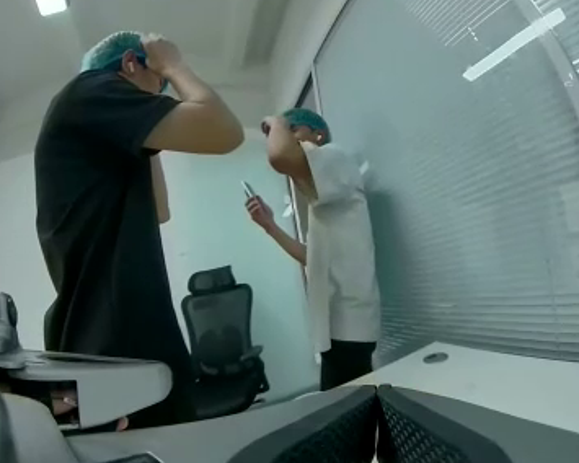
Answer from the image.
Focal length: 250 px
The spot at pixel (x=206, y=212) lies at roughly 201.9 centimeters from the camera.
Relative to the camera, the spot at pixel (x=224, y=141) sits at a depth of 48.0 centimeters.
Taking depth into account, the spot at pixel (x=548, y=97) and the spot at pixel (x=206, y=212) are 207.7 centimeters apart.
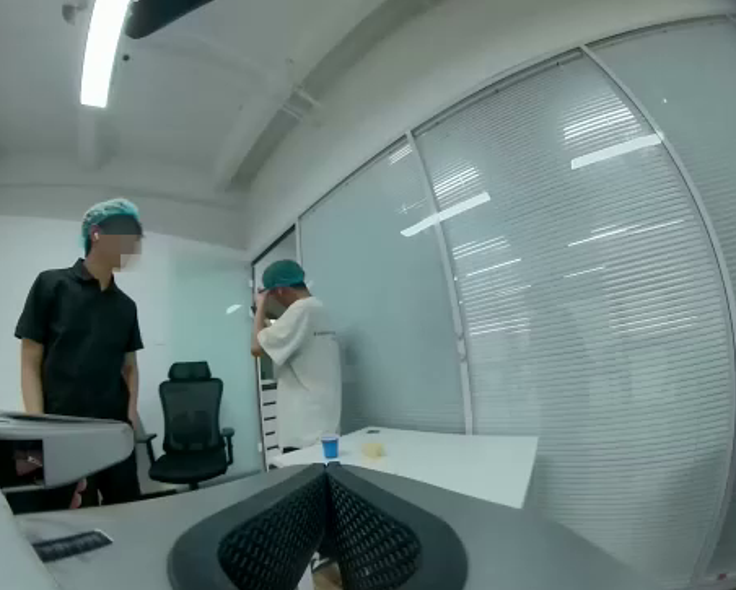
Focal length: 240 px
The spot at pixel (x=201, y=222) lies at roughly 225.6 centimeters from the camera.
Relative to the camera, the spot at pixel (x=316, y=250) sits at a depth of 178.7 centimeters.
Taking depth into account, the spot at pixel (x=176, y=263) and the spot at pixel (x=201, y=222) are 59.8 centimeters apart.
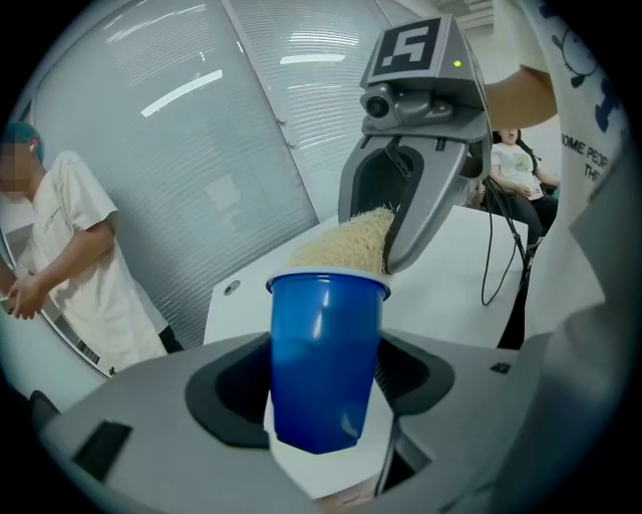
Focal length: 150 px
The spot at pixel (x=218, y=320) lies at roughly 33.2 centimeters from the camera.
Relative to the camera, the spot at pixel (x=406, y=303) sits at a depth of 21.7 centimeters.
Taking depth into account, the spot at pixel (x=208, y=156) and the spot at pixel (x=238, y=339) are 58.5 centimeters apart.
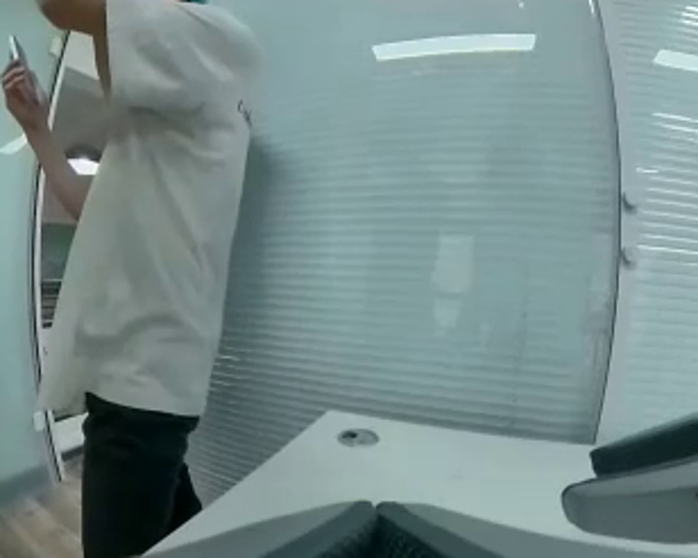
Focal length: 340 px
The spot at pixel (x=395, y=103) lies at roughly 64.3 centimeters from the camera.
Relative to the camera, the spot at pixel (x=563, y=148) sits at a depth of 53.1 centimeters.
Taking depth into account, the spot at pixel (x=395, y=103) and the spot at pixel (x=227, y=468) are 92.9 centimeters apart.
